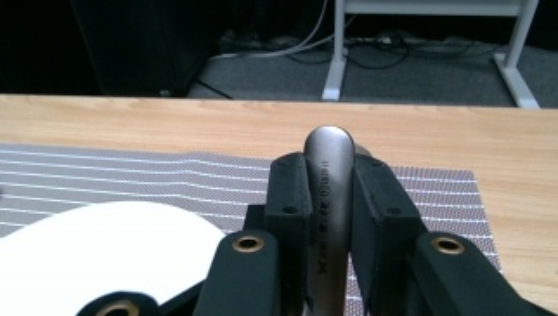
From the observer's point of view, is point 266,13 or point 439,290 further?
point 266,13

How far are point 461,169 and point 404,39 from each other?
1.759 meters

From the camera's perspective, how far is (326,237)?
0.094m

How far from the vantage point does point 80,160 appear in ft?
1.088

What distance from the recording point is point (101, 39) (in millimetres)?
1272

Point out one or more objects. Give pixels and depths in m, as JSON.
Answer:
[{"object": "metal utensil handle", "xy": [326, 204], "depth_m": 0.094}]

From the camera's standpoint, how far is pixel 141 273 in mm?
232

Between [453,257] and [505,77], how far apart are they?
1709 mm

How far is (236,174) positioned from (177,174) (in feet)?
0.157

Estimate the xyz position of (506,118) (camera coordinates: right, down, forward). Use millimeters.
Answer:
(201, -35, 323)

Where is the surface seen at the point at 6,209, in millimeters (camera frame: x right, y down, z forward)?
(-208, 39, 294)

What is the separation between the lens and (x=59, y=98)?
420 mm

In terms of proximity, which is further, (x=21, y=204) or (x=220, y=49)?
(x=220, y=49)

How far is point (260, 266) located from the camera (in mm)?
64

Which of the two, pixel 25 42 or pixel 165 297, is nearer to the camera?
pixel 165 297

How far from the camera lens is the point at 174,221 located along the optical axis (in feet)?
0.809

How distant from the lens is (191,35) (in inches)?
62.93

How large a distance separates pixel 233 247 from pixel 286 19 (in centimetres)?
195.5
